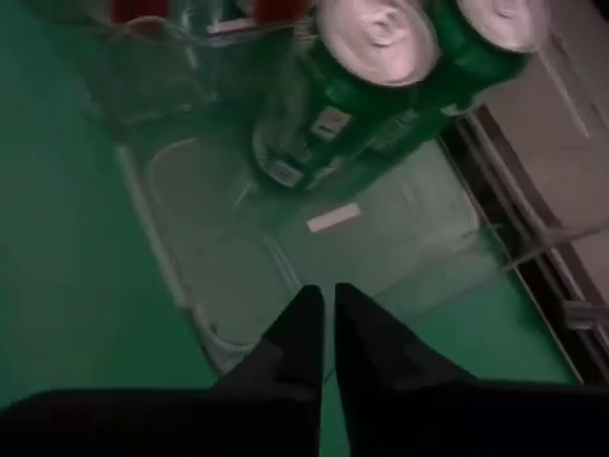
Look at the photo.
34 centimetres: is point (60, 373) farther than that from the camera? no
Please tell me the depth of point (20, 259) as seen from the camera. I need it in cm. 22.7 centimetres
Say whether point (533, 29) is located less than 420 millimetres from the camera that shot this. yes
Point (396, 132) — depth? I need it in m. 0.274 metres
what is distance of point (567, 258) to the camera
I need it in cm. 34.4 centimetres
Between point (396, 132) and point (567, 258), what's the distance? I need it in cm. 18.8 centimetres
